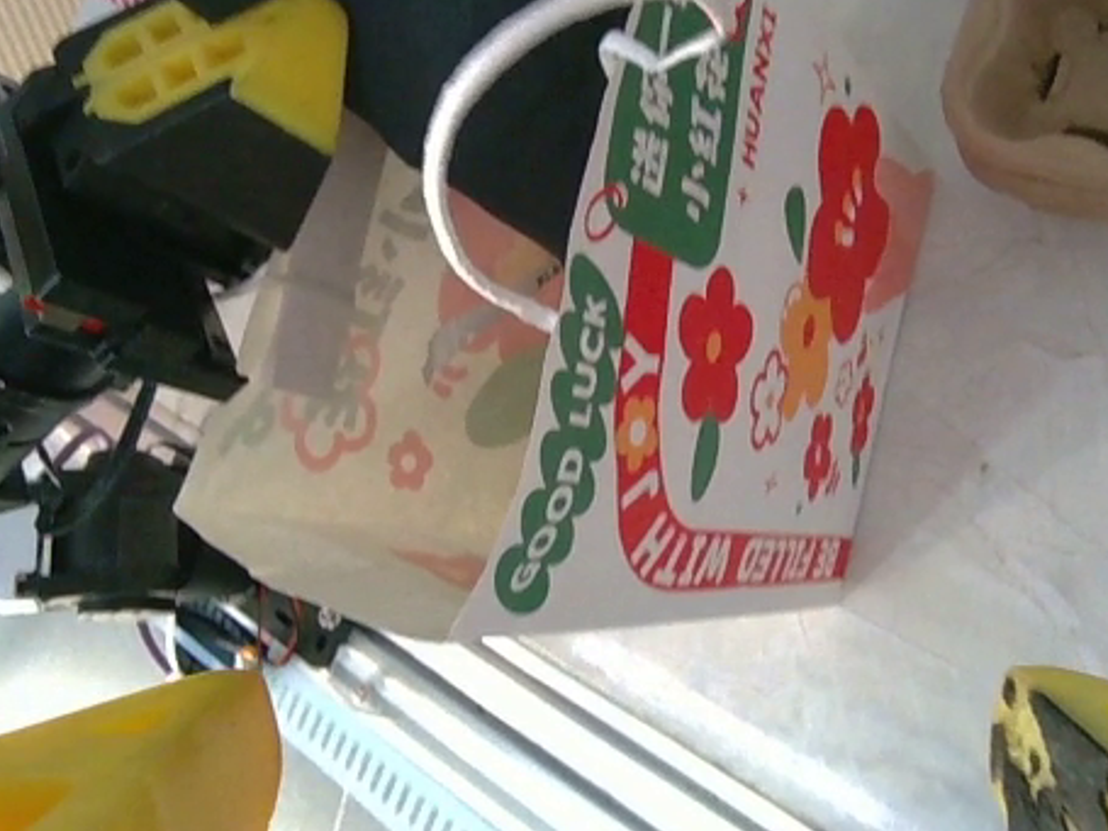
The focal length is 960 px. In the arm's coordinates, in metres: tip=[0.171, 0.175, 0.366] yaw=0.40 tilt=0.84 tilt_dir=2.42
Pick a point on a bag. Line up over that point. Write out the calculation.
Bag: at (695, 408)
Spot straight below the gripper: (1010, 643)
Gap right in the picture ≈ -0.059 m
Gap up in the picture ≈ 0.069 m
Picture right, in the arm's axes = (cos(yaw), sin(yaw)) = (cos(0.40), sin(0.40)) = (0.921, 0.389)
Picture up, in the arm's axes = (-sin(yaw), cos(yaw)) = (-0.389, 0.921)
Move = gap right × picture right + gap up × picture up = -0.059 × (0.921, 0.389) + 0.069 × (-0.389, 0.921) = (-0.081, 0.041) m
Target = tip + move = (0.171, 0.175) + (-0.081, 0.041) = (0.090, 0.216) m
Distance to move = √((-0.081)² + 0.041²) = 0.091 m
Lined up before the move (within 0.02 m)? 0.091 ≥ 0.02, so no
